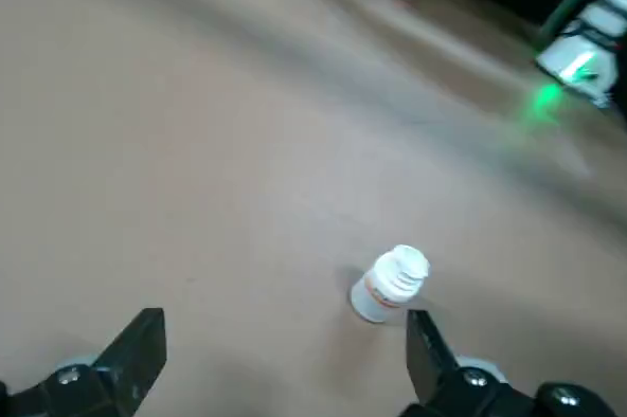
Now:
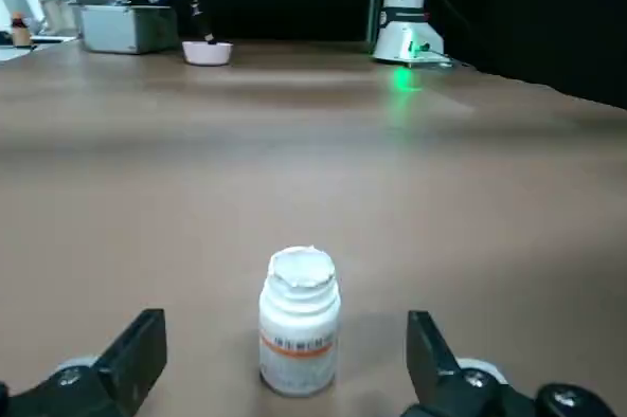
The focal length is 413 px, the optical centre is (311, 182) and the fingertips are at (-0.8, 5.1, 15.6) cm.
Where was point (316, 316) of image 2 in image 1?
[402, 291]
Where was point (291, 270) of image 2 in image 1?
[405, 261]
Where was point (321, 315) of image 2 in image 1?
[405, 292]
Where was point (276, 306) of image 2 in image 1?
[386, 274]
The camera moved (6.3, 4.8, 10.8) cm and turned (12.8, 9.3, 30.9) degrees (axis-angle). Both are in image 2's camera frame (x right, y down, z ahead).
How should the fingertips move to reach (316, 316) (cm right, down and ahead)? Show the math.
Match in image 1: (402, 291)
Lens distortion: small
Corrected for the turn = (402, 291) rotated by (-12.8, -9.3, -30.9) degrees = (410, 338)
Shift in x = 410 − 316 = 94 px
Pixels from centre = 410 − 311 = 99 px
Depth = (focal length × move right − pixels from centre × move ahead) / shift = (413 × 6.3 − 99 × 10.8) / 94 = (2601.9 − 1069.2) / 94 = 1532.7 / 94 = 16.3 cm
Right of the camera = (x − centre x) × depth / focal length = (316 − 311) × 16.3 / 413 = 0.2 cm
Down from the camera = (y − centre y) × depth / focal length = (316 − 182) × 16.3 / 413 = 5.3 cm
Offset = (right, down, depth) − fingertips = (0.2, 5.3, 16.3) − (-0.8, 5.1, 15.6) = (1.0, 0.2, 0.7) cm
Would closing now pinch that exact spot? maybe
